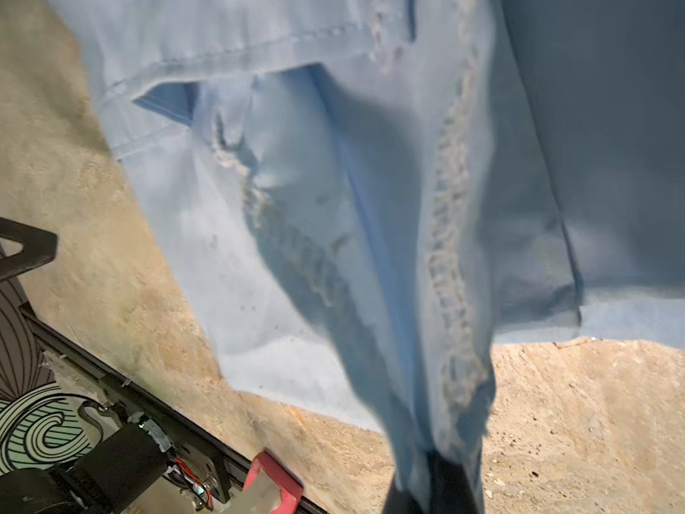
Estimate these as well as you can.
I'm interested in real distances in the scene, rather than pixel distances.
The distance separating the point at <668, 223> and the point at <672, 236> is roughly 0.4 centimetres.
The camera is separated from the point at <275, 471> by 33.7 centimetres.
The distance between the lens and the point at <672, 236> is 8.9 centimetres.
In the real scene, the point at <578, 483> and the point at <512, 400> are separated by 4.6 centimetres, point to point.
The point at <37, 42> appears at a camera distance of 28.8 centimetres.
The camera is separated from the point at <512, 400> by 16.1 centimetres.
